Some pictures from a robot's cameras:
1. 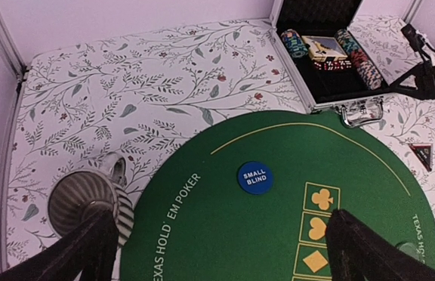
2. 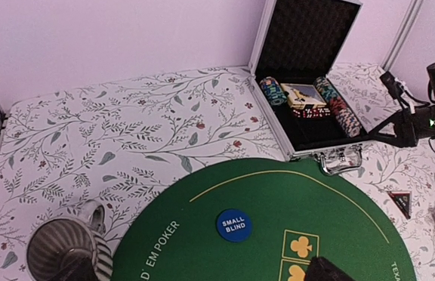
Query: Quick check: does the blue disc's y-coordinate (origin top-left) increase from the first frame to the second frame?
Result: Yes.
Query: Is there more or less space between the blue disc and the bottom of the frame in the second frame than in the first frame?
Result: Less.
